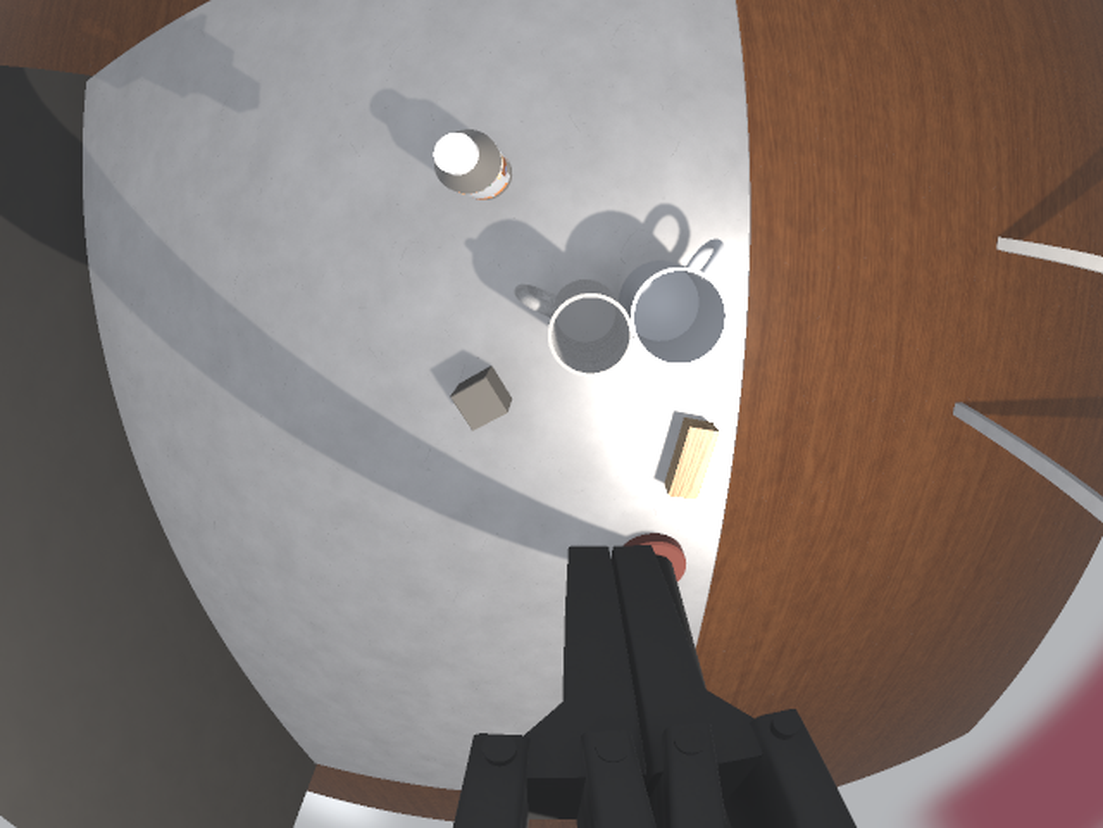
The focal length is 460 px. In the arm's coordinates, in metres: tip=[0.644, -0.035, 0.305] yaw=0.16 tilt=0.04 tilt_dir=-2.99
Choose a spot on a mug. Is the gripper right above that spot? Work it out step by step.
Mug: at (583, 325)
Where the gripper would land: (576, 309)
Offset right in the image ≈ 0.008 m
Offset up in the image ≈ -0.015 m
Image right, in the arm's axes = (cos(yaw), sin(yaw)) = (cos(0.16), sin(0.16)) = (0.987, 0.159)
Image up, in the arm's axes = (-sin(yaw), cos(yaw)) = (-0.159, 0.987)
Move = offset right · image right + offset up · image up = 0.008 · (0.987, 0.159) + (-0.015) · (-0.159, 0.987) = (0.010, -0.014) m
New position = tip + move = (0.644, -0.035) + (0.010, -0.014) = (0.654, -0.049) m
Distance to move = √(0.010² + (-0.014)²) = 0.017 m
Lined up (within 0.02 m)? 0.017 < 0.02, so yes
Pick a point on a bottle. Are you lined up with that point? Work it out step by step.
Bottle: at (473, 164)
Where the gripper would land: (576, 309)
Offset right in the image ≈ -0.077 m
Offset up in the image ≈ 0.124 m
Image right, in the arm's axes = (cos(yaw), sin(yaw)) = (cos(0.16), sin(0.16)) = (0.987, 0.159)
Image up, in the arm's axes = (-sin(yaw), cos(yaw)) = (-0.159, 0.987)
Move = offset right · image right + offset up · image up = -0.077 · (0.987, 0.159) + 0.124 · (-0.159, 0.987) = (-0.096, 0.110) m
New position = tip + move = (0.644, -0.035) + (-0.096, 0.110) = (0.548, 0.075) m
Distance to move = √((-0.096)² + 0.110²) = 0.146 m
Lined up (within 0.02 m)? 0.146 ≥ 0.02, so no
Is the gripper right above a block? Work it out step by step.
Block: at (691, 457)
Where the gripper would land: (576, 309)
Offset right in the image ≈ 0.128 m
Offset up in the image ≈ -0.147 m
Image right, in the arm's axes = (cos(yaw), sin(yaw)) = (cos(0.16), sin(0.16)) = (0.987, 0.159)
Image up, in the arm's axes = (-sin(yaw), cos(yaw)) = (-0.159, 0.987)
Move = offset right · image right + offset up · image up = 0.128 · (0.987, 0.159) + (-0.147) · (-0.159, 0.987) = (0.150, -0.125) m
New position = tip + move = (0.644, -0.035) + (0.150, -0.125) = (0.794, -0.160) m
Distance to move = √(0.150² + (-0.125)²) = 0.195 m
Lined up (within 0.02 m)? 0.195 ≥ 0.02, so no
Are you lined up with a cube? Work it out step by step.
Cube: at (481, 399)
Where the gripper would land: (576, 309)
Offset right in the image ≈ -0.088 m
Offset up in the image ≈ -0.082 m
Image right, in the arm's axes = (cos(yaw), sin(yaw)) = (cos(0.16), sin(0.16)) = (0.987, 0.159)
Image up, in the arm's axes = (-sin(yaw), cos(yaw)) = (-0.159, 0.987)
Move = offset right · image right + offset up · image up = -0.088 · (0.987, 0.159) + (-0.082) · (-0.159, 0.987) = (-0.074, -0.095) m
New position = tip + move = (0.644, -0.035) + (-0.074, -0.095) = (0.570, -0.130) m
Distance to move = √((-0.074)² + (-0.095)²) = 0.120 m
Lined up (within 0.02 m)? 0.120 ≥ 0.02, so no
